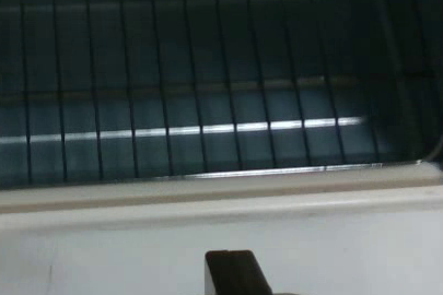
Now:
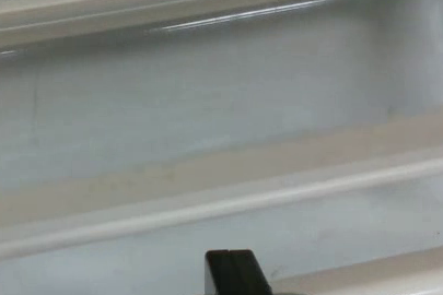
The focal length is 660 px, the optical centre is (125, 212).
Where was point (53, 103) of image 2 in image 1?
[65, 284]
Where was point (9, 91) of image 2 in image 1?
[26, 267]
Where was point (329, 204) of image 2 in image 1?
out of view
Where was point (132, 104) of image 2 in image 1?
out of view
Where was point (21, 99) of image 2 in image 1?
[36, 277]
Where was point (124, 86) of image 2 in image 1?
[133, 275]
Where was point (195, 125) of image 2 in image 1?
out of view
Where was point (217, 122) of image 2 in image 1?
out of view
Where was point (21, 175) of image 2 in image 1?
out of view
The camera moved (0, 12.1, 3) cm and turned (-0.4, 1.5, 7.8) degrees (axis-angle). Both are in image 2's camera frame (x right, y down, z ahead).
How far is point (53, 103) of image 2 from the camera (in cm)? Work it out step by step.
Same point in image 1: (65, 284)
Lens distortion: small
With the camera's turn undone = (65, 284) rotated by (0.4, -1.5, -7.8) degrees = (58, 288)
Shift in y = 288 - 103 = 185 px
Pixels from centre = 288 - 212 = 76 px
Depth = (focal length * move down - pixels from centre * move ahead) / shift = (660 * 12.1 - 76 * 3) / 185 = (7986 - 228) / 185 = 7758 / 185 = 41.9 cm
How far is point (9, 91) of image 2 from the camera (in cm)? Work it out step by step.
Same point in image 1: (26, 267)
Lens distortion: small
With the camera's turn undone = (26, 267) rotated by (0.4, -1.5, -7.8) degrees = (16, 277)
Shift in y = 277 - 91 = 186 px
Pixels from centre = 277 - 212 = 65 px
Depth = (focal length * move down - pixels from centre * move ahead) / shift = (660 * 12.1 - 65 * 3) / 186 = (7986 - 195) / 186 = 7791 / 186 = 41.9 cm
